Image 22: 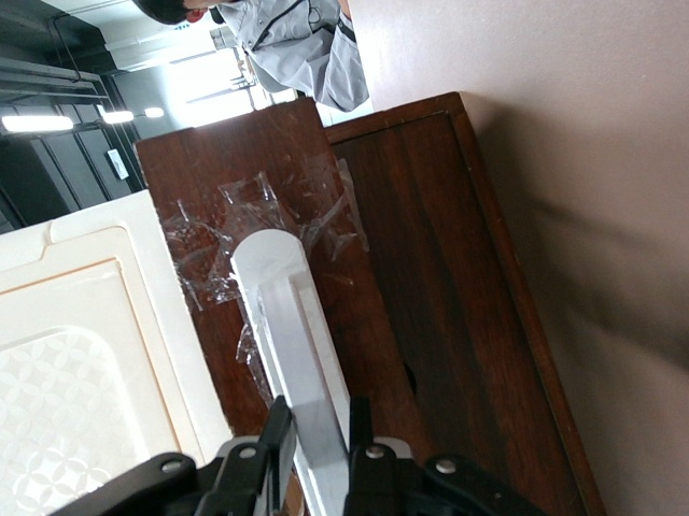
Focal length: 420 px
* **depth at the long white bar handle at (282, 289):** 15.4 cm
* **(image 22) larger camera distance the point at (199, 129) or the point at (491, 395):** the point at (491, 395)
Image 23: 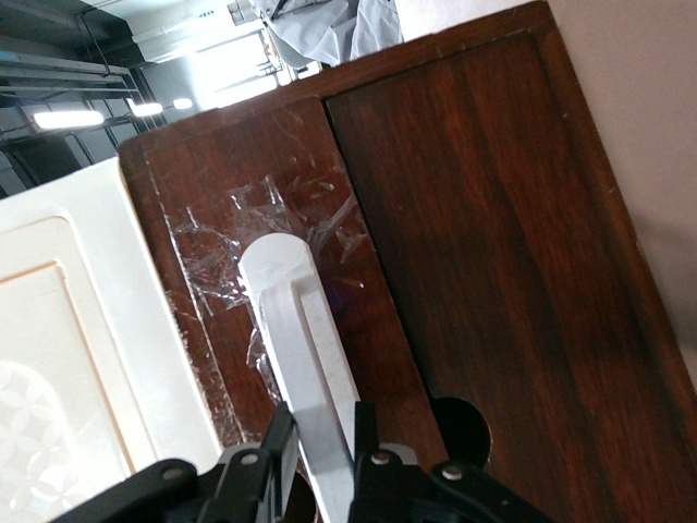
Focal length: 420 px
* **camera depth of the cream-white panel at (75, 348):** 18.9 cm
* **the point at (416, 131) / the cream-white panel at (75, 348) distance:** 18.2 cm
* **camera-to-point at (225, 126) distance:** 18.8 cm
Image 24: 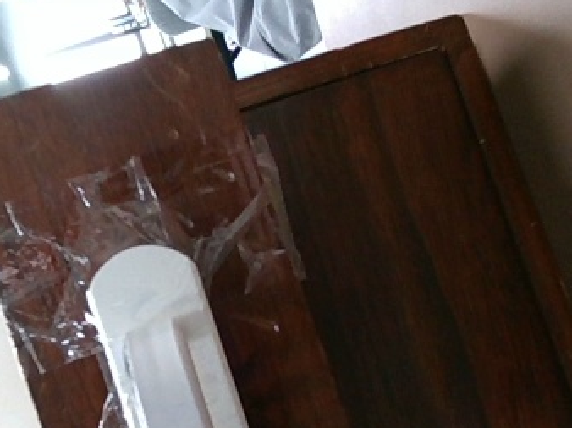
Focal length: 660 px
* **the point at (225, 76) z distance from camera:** 19.4 cm
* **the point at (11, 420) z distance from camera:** 24.9 cm
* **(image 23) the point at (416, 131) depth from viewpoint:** 19.1 cm
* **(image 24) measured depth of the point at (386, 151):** 27.9 cm
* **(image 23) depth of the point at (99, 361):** 18.9 cm
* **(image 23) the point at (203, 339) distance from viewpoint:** 19.0 cm
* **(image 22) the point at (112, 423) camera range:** 26.3 cm
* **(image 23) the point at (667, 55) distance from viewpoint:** 15.6 cm
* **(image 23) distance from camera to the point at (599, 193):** 19.7 cm
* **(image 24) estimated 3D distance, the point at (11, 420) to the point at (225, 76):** 16.1 cm
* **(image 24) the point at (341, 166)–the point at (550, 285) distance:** 10.2 cm
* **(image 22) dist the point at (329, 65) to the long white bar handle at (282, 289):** 96.1 cm
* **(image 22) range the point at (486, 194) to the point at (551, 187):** 5.8 cm
